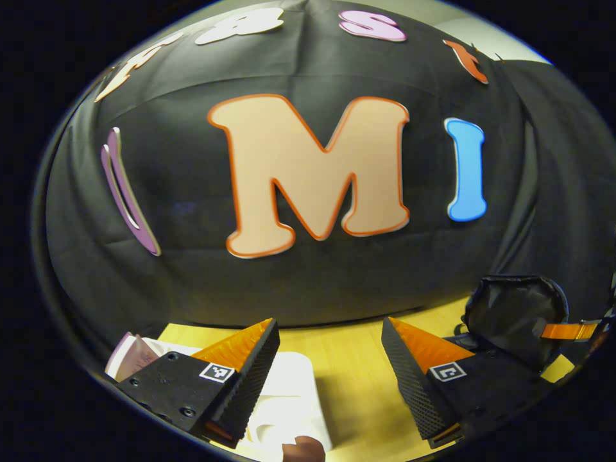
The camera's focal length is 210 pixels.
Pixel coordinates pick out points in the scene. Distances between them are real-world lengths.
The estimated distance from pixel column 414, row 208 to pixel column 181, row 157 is 47.5 cm.
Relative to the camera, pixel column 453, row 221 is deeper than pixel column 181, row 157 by 7.3 cm.
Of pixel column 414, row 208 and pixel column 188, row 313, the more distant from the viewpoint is pixel column 188, row 313.
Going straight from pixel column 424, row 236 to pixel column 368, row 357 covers 36.5 cm.
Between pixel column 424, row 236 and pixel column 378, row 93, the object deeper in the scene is pixel column 424, row 236.
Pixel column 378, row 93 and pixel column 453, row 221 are 35.9 cm apart.
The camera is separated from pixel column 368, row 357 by 40.3 cm.
